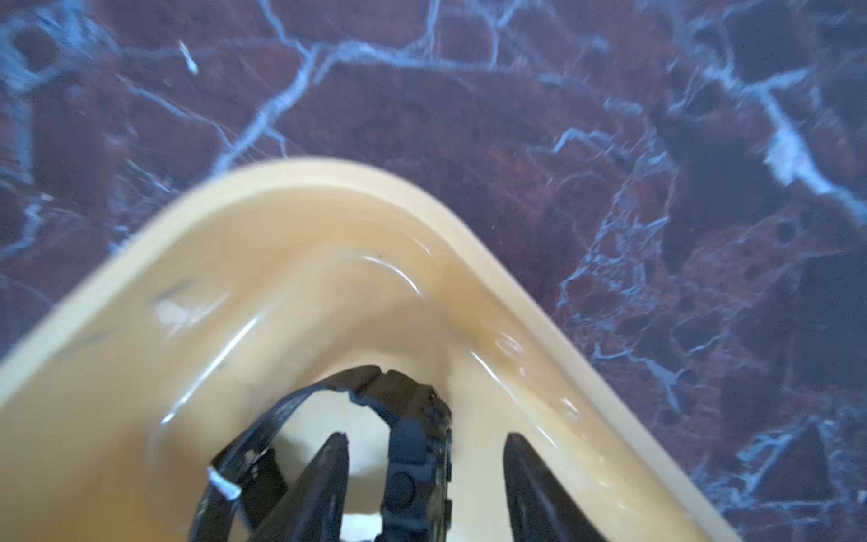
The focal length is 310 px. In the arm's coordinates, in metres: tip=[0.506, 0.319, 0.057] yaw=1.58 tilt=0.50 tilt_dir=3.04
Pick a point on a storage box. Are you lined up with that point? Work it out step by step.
Storage box: at (328, 188)
Where the gripper would land: (425, 447)
Error right in the picture ≈ -0.025 m
Error up in the picture ≈ 0.067 m
Picture right, in the arm's axes = (cos(yaw), sin(yaw)) = (cos(1.58), sin(1.58)) = (-0.009, 1.000)
Picture up, in the arm's axes = (-sin(yaw), cos(yaw)) = (-1.000, -0.009)
Move = error right × picture right + error up × picture up = -0.025 × (-0.009, 1.000) + 0.067 × (-1.000, -0.009) = (-0.067, -0.026) m
Target = tip + move = (0.506, 0.319) + (-0.067, -0.026) = (0.439, 0.293) m
Distance to move = √((-0.067)² + (-0.026)²) = 0.072 m
Lined up (within 0.02 m)? 0.072 ≥ 0.02, so no
